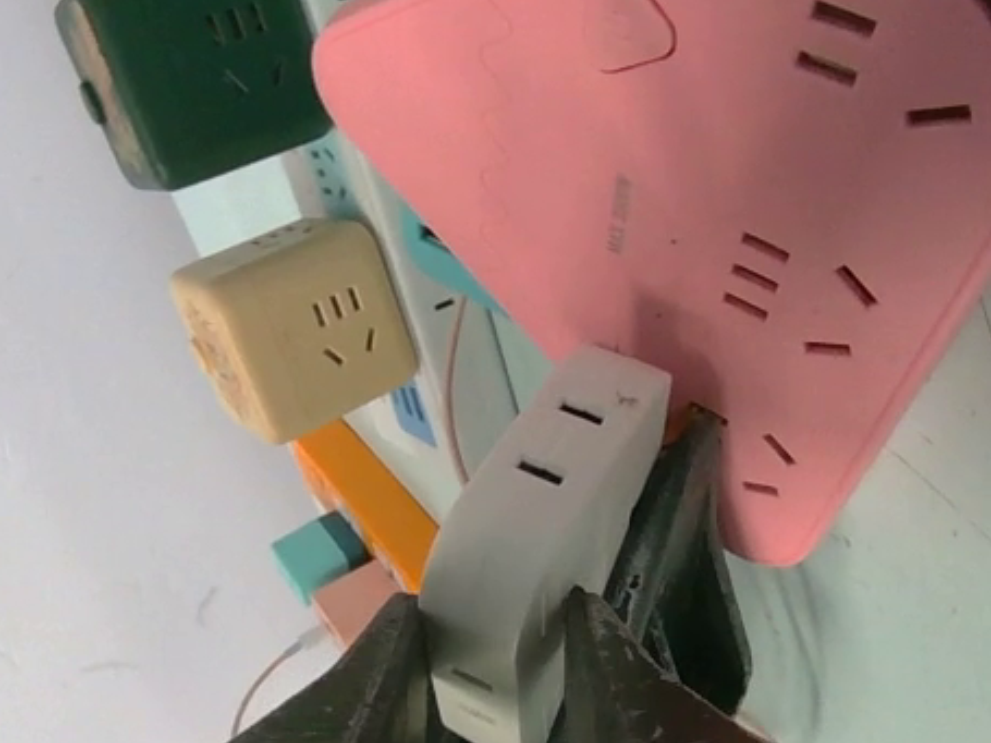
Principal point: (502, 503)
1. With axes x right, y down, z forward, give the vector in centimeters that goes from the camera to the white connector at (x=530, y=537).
0.4, 0.5, 12.9
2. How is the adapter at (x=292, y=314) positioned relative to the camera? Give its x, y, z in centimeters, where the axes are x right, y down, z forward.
-6.4, -5.8, 28.7
